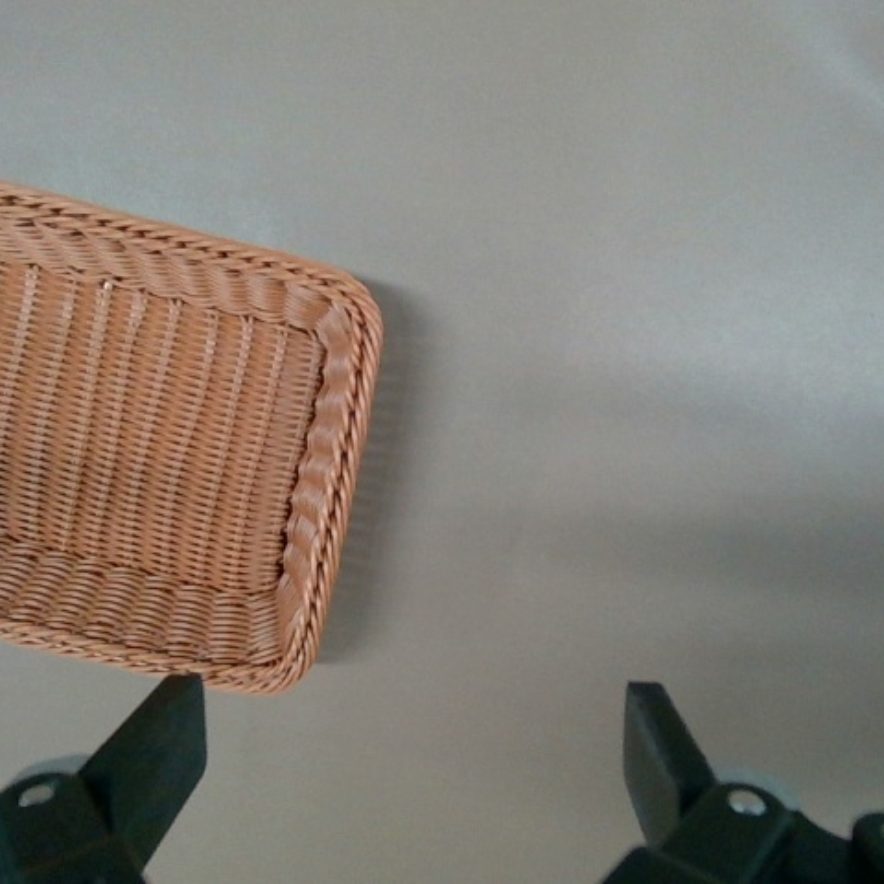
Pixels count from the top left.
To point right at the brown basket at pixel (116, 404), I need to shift 20.1cm to the left and 6.6cm up.
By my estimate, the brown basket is 43.6cm from the camera.
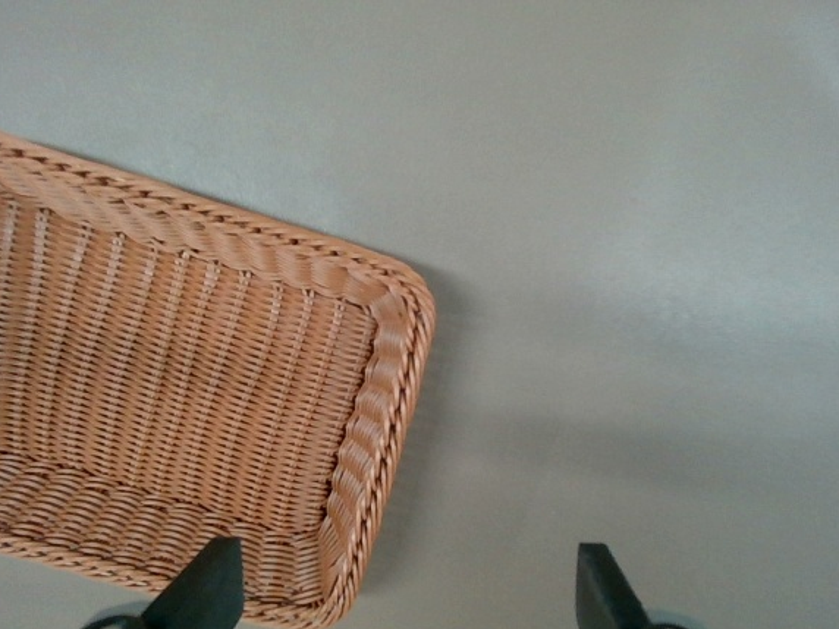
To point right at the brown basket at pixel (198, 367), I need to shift 16.0cm to the left and 3.6cm up.
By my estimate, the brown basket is 39.0cm from the camera.
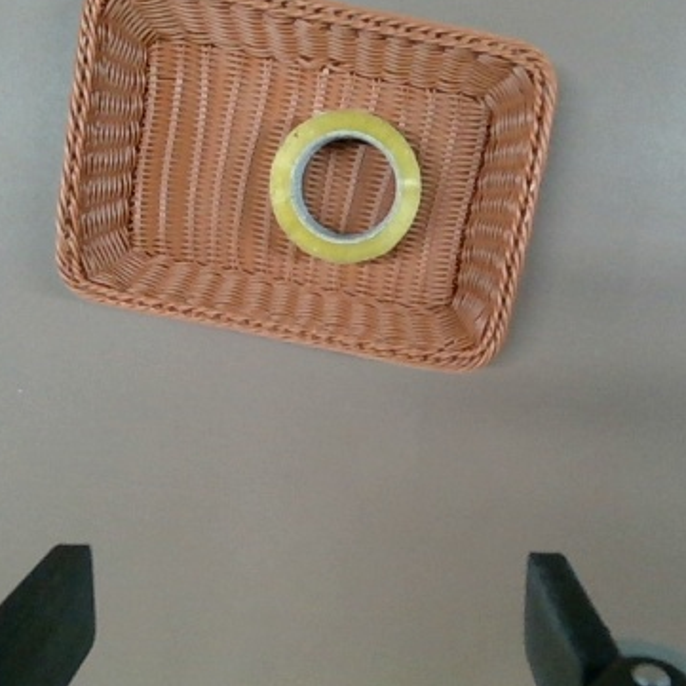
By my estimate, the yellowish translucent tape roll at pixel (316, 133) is 53.7cm from the camera.
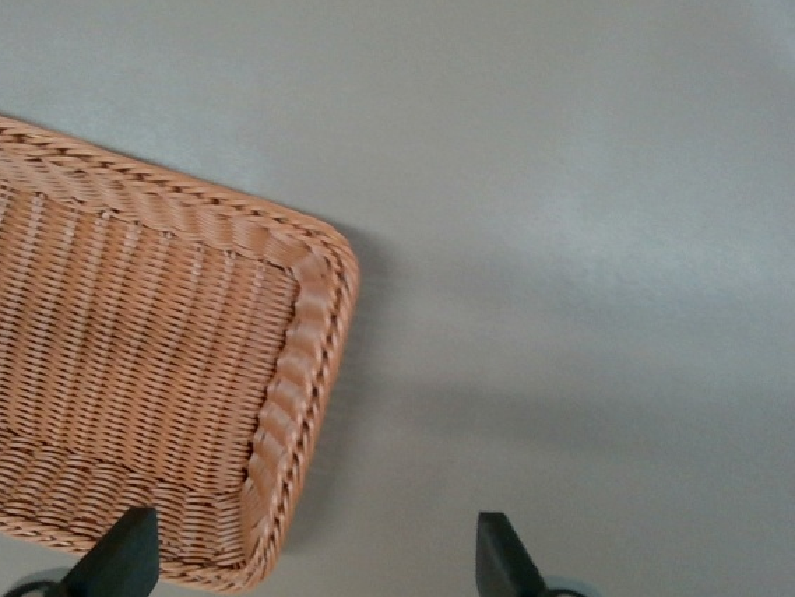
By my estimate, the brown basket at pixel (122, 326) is 37.1cm from the camera.
